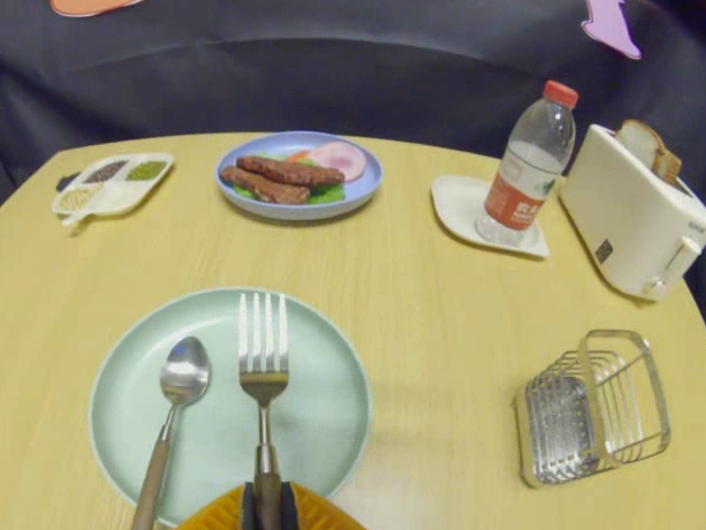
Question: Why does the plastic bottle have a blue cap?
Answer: Its cap is actually red.

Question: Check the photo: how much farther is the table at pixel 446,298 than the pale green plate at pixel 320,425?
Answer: 11.2 centimetres

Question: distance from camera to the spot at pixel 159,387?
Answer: 24.2 centimetres

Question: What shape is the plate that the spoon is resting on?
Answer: The plate is round.

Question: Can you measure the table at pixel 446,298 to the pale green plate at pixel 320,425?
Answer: 18.2 centimetres

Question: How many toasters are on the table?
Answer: Just one toaster.

